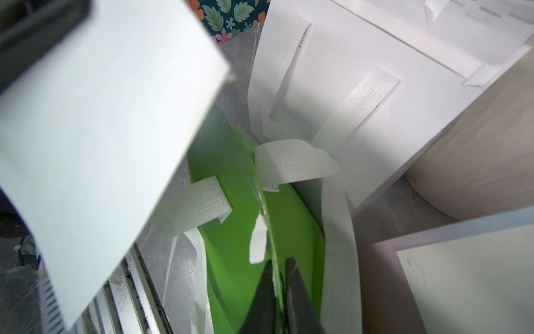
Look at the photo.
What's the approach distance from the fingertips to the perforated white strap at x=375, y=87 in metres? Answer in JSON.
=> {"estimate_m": 0.101}
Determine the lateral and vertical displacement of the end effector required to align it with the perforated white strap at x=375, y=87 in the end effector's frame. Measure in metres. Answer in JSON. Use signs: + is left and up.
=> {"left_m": -0.080, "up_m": 0.071}
